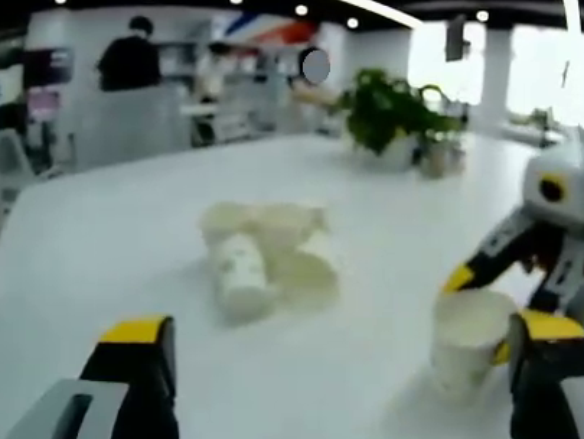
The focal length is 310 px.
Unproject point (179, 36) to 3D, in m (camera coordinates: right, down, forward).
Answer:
(-1.936, -2.849, 4.104)

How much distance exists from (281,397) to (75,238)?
0.480m

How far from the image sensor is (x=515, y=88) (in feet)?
11.929

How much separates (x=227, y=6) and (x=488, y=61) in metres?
4.569

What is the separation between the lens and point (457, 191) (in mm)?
721

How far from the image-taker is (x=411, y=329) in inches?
12.07

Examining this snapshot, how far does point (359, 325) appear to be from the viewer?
1.050ft

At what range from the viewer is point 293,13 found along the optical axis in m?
4.748

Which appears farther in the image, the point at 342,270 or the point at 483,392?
the point at 342,270

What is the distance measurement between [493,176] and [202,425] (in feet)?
3.376

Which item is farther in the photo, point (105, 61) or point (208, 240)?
point (105, 61)

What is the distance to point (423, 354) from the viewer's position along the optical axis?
0.891ft

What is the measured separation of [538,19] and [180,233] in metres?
5.636

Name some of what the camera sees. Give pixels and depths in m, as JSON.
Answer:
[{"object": "potted plant", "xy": [390, 114], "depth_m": 0.768}, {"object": "white table", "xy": [101, 266], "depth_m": 0.410}]

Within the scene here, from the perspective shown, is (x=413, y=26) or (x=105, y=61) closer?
(x=105, y=61)

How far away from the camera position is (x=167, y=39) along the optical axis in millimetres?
4014

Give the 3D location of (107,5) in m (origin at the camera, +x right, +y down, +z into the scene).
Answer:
(-2.964, -3.038, 3.162)

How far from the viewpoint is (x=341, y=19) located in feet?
16.420
